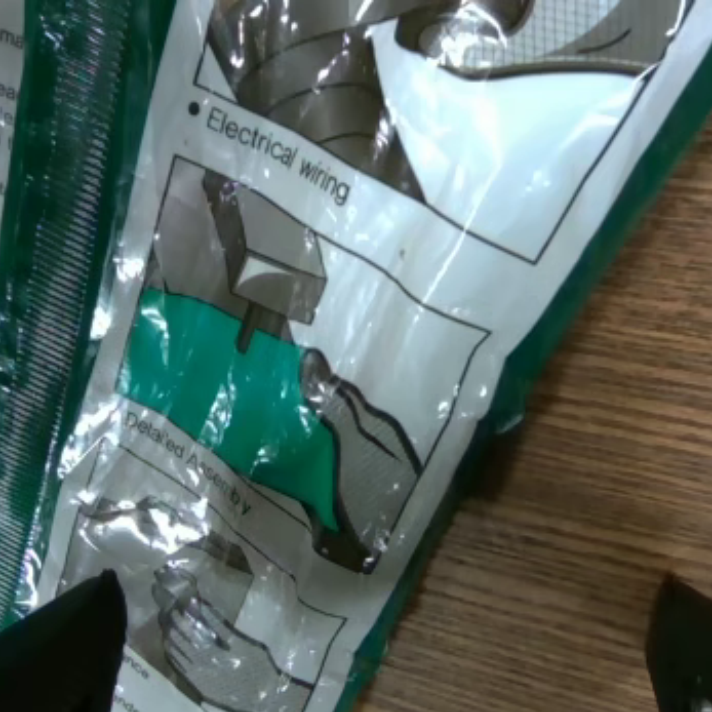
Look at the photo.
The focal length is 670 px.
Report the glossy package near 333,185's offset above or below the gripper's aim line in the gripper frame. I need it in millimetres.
57 millimetres up.
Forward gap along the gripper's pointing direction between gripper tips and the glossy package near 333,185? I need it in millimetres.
13 millimetres.
